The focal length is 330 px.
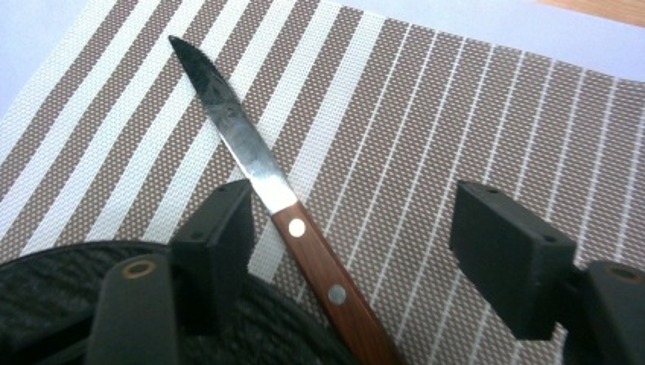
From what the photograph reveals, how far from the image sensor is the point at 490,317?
0.380 ft

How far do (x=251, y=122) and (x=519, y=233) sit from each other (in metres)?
0.11

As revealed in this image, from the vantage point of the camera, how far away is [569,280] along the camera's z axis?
0.07 meters

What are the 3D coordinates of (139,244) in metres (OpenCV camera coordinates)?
(-0.059, 0.020, 0.106)

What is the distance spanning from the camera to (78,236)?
13.6 centimetres

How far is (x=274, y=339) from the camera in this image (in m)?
0.10

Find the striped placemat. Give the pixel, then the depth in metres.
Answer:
(457, 105), 0.140 metres

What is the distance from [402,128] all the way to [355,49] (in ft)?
0.15

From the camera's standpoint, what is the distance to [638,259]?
0.386ft

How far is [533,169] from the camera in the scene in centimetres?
13.0

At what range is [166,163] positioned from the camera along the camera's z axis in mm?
142

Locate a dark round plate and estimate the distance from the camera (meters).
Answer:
(46, 297), 0.110 meters

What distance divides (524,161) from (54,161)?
0.20m

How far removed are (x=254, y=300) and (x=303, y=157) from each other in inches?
2.39

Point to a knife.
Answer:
(251, 163)

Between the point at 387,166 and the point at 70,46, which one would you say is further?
the point at 70,46

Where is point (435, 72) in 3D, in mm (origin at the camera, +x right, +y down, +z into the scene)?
(50, -48, 145)

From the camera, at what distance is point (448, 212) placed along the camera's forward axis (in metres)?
0.13

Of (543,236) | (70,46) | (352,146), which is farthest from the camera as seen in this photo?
(70,46)

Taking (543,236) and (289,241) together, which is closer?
(543,236)
